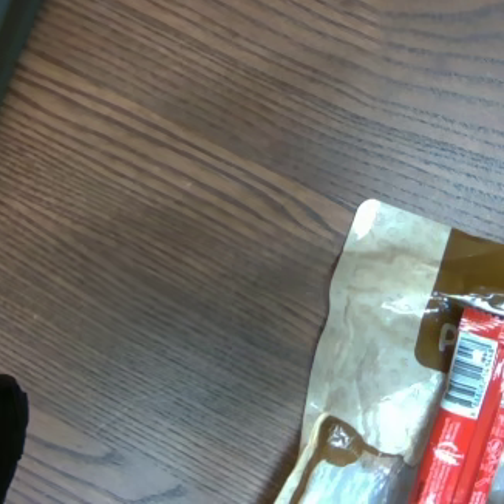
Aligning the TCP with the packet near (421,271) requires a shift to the right.
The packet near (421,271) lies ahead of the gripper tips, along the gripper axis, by 13.0 cm.
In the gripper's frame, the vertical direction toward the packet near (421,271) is down.
